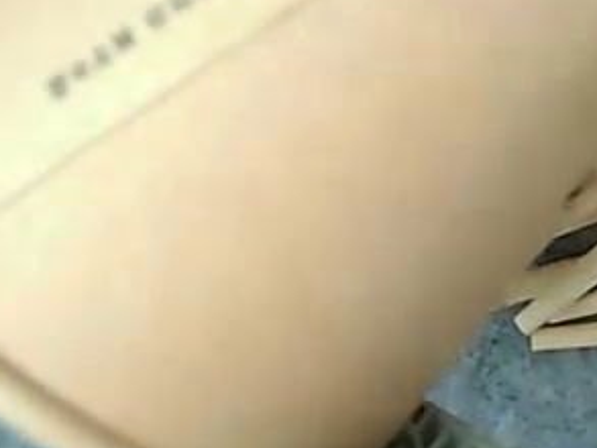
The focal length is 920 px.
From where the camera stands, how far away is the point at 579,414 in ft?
0.600

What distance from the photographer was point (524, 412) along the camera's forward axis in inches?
7.26

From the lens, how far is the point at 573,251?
168mm

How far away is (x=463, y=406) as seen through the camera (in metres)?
0.185

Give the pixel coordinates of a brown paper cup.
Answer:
(306, 129)
